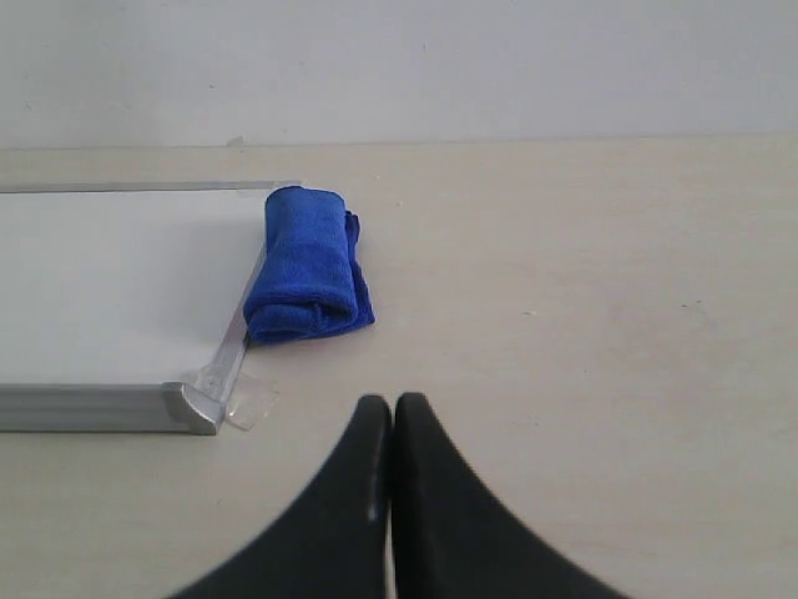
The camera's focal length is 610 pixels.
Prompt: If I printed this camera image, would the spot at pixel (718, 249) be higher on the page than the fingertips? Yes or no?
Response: yes

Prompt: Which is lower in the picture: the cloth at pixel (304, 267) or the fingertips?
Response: the fingertips

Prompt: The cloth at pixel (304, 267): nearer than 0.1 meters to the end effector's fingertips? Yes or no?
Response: no

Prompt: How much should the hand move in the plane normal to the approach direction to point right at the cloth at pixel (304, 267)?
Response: 0.057 meters left; 0.063 meters down

